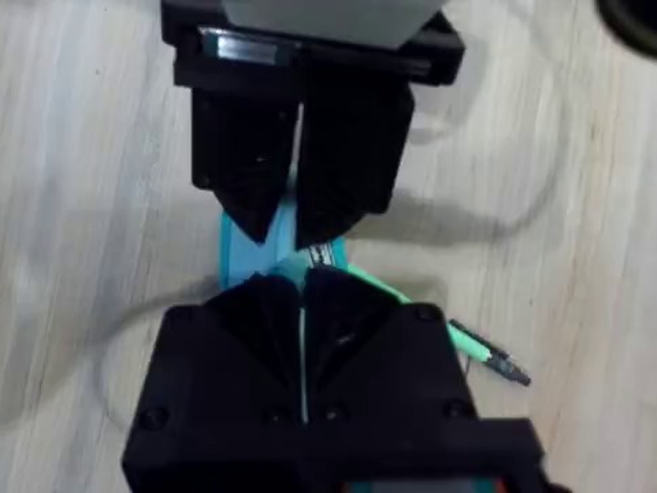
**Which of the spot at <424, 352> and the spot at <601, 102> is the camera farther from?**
The spot at <601, 102>, I'd say.

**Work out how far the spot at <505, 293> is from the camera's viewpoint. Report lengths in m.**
Roughly 0.342 metres from the viewpoint.

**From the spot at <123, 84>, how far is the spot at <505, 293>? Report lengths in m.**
roughly 0.288 metres

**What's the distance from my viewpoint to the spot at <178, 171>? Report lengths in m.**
Close to 0.324 metres.

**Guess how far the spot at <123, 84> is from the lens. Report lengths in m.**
Looks like 0.320 metres.

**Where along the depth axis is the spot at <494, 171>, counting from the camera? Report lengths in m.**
0.342 metres from the camera.

